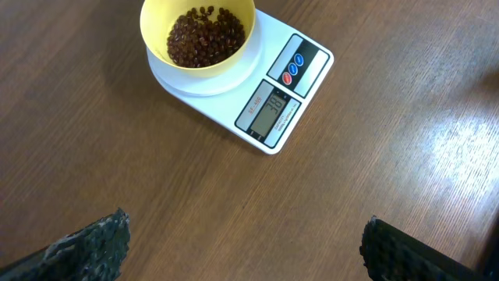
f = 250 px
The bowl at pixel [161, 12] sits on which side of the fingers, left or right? left
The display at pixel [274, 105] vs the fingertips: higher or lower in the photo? higher
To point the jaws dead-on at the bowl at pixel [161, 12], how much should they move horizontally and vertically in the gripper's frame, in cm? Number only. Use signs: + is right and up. (-9.9, 7.8)
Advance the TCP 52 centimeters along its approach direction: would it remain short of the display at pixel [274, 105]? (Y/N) N
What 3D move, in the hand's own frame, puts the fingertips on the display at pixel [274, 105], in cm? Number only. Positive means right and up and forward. (3.0, -2.4, 22.1)
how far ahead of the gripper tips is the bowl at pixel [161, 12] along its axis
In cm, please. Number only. 24.6
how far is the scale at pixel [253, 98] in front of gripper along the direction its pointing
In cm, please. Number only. 22.4
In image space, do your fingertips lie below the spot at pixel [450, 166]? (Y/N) Y
